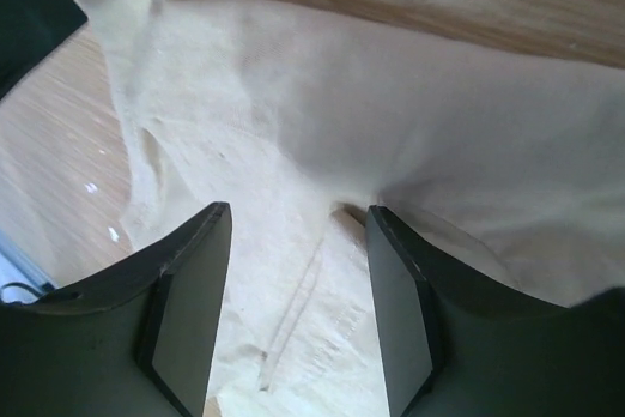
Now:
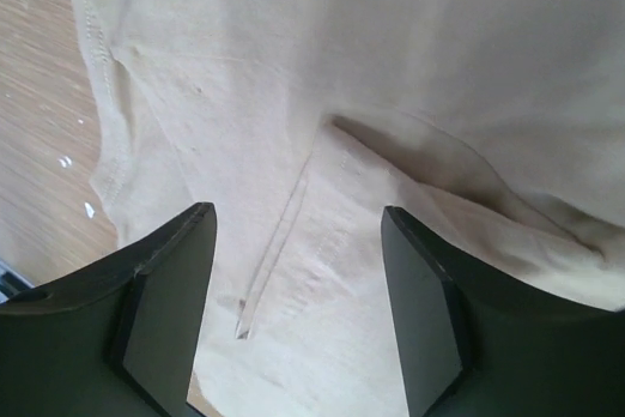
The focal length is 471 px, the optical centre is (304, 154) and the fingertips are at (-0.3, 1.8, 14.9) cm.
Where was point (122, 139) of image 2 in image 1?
[151, 187]
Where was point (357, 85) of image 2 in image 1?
[363, 171]
